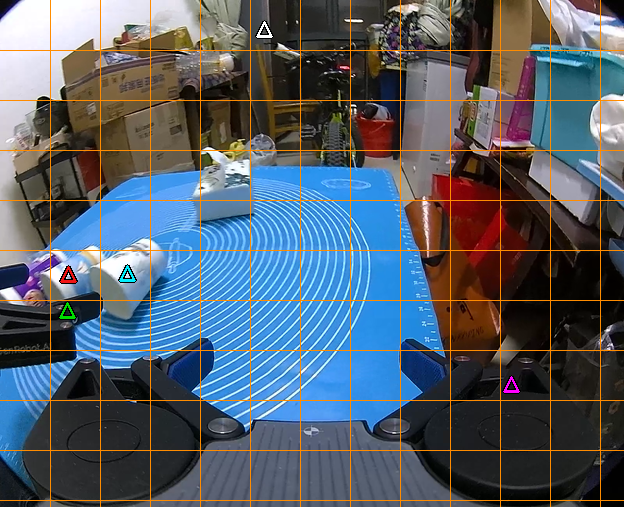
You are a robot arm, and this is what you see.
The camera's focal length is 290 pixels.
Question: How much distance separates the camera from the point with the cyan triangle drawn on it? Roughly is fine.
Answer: Looks like 10 inches.

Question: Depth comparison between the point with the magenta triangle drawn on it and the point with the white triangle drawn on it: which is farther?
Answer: The point with the white triangle drawn on it lies farther out.

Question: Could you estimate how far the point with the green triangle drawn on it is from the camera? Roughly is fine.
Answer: About 5 inches from the camera.

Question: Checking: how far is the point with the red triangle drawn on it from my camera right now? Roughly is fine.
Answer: The point with the red triangle drawn on it sits about 10 inches away.

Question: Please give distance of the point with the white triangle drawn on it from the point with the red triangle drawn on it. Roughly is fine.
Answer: Around 98 inches, point to point.

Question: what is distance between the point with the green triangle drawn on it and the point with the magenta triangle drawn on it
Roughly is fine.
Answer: It's about 9 inches.

